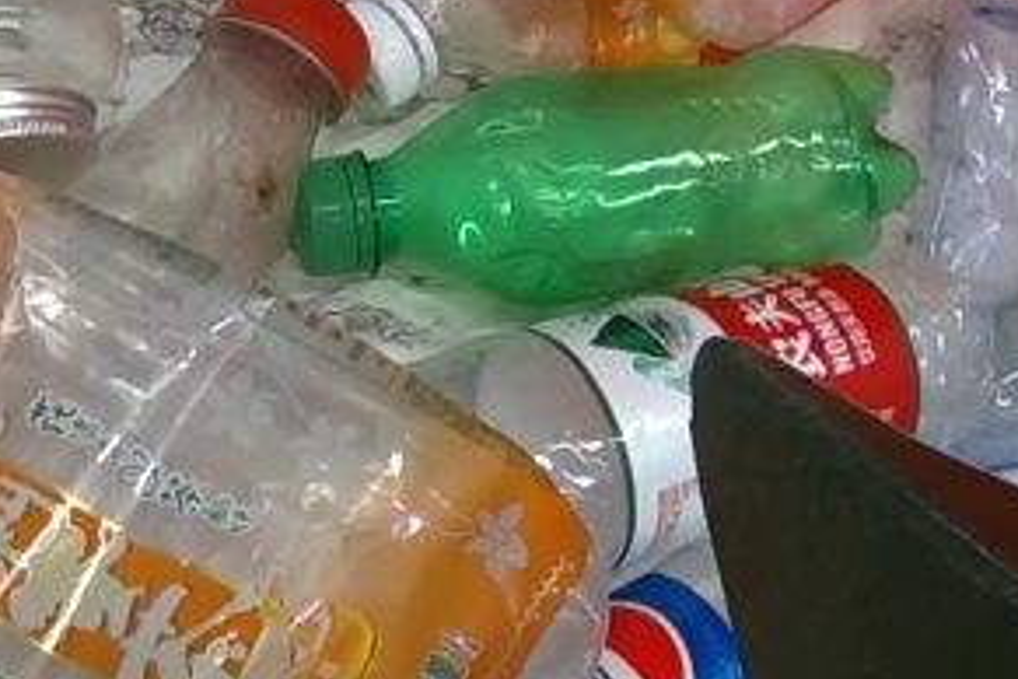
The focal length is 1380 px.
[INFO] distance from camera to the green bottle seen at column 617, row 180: 34.2 centimeters
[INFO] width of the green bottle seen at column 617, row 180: 5.8 centimeters
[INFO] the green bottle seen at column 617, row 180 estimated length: 15.6 centimeters
